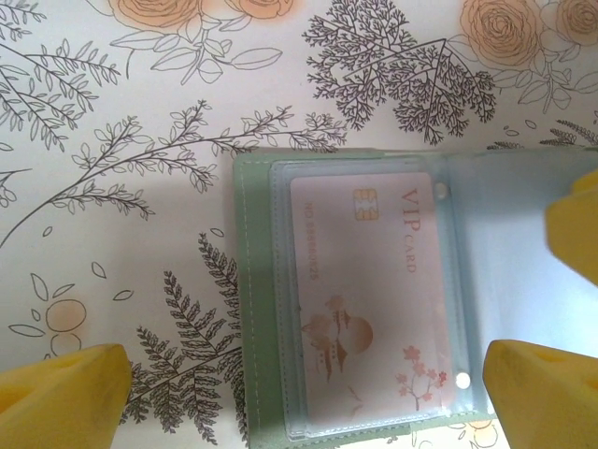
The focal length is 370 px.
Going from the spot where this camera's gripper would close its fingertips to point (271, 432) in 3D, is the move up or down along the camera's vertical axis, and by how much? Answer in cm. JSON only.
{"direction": "down", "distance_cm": 3.4}

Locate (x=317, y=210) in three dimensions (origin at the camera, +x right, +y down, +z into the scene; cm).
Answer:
(0.5, -0.5, 12.9)

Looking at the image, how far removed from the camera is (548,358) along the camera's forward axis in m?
0.079

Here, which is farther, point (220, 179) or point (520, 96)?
point (520, 96)

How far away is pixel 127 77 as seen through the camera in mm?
136

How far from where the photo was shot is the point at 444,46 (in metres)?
0.156

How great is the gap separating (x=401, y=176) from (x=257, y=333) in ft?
0.252

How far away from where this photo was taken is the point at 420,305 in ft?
0.434

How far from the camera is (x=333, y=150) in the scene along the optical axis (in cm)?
14.3

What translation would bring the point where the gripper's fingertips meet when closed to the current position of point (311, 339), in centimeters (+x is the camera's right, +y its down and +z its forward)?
(0.1, 0.5, 3.1)

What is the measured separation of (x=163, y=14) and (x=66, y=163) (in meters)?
0.068

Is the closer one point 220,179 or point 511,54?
point 220,179

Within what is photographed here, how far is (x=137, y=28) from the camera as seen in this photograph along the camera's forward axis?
0.454 ft

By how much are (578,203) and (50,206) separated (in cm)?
16.3

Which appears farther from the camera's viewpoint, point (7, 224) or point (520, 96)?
point (520, 96)

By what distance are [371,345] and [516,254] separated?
69mm

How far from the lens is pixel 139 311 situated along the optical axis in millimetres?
127

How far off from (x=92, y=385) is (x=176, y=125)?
0.093 metres

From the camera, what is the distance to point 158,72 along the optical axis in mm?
138

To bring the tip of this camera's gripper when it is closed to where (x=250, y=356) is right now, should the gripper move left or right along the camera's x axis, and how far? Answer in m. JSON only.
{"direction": "left", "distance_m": 0.019}

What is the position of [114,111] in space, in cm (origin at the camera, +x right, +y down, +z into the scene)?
(-6.9, -4.2, 13.4)

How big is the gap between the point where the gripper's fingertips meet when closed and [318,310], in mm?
33

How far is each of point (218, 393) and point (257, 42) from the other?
133 millimetres

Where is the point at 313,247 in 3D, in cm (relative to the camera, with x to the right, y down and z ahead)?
(0.4, 0.8, 12.8)

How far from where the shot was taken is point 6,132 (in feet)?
0.419
